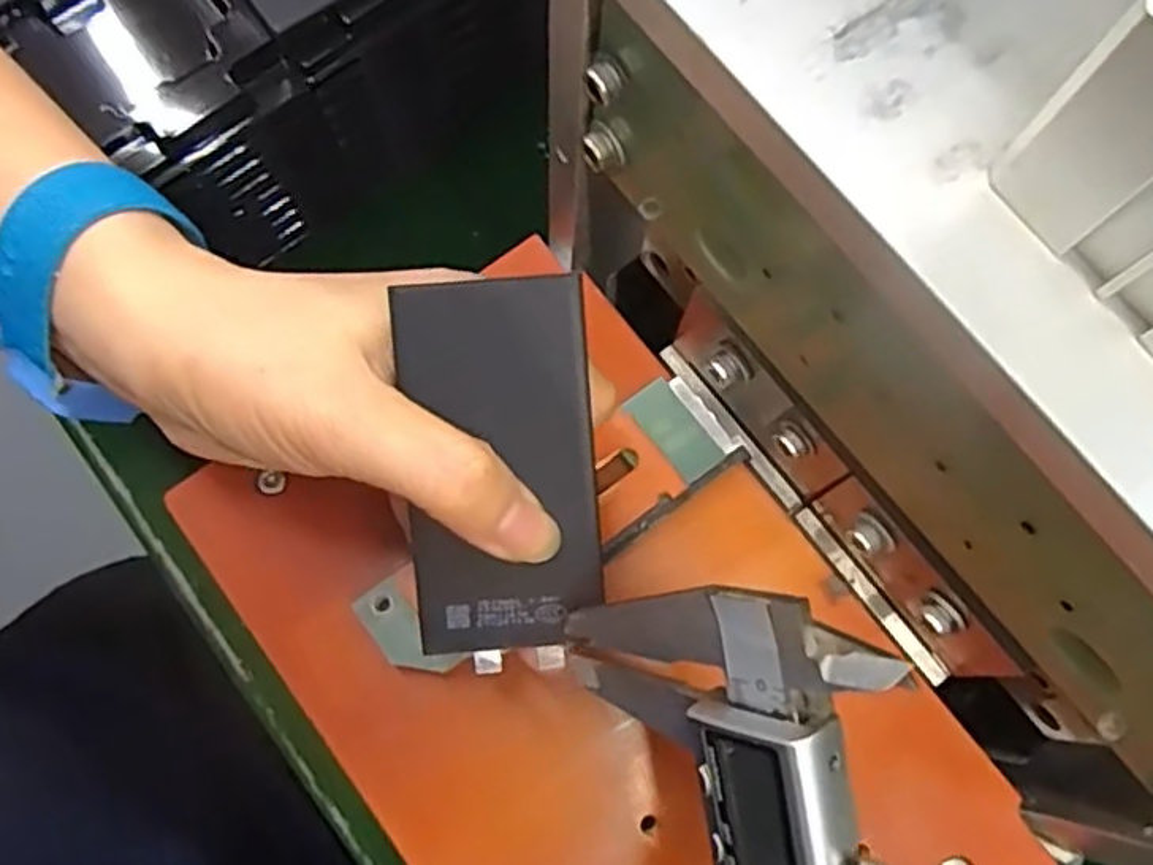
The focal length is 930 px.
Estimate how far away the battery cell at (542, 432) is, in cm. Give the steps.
Edge pixels: (483, 280), (514, 649)
Real span: about 8.5 cm
Span in the image = sqrt((514 - 483)^2 + (649 - 280)^2) = 370 px
Depth = focal length * real span / span in the image = 930 * 8.5 / 370 = 21.4 cm
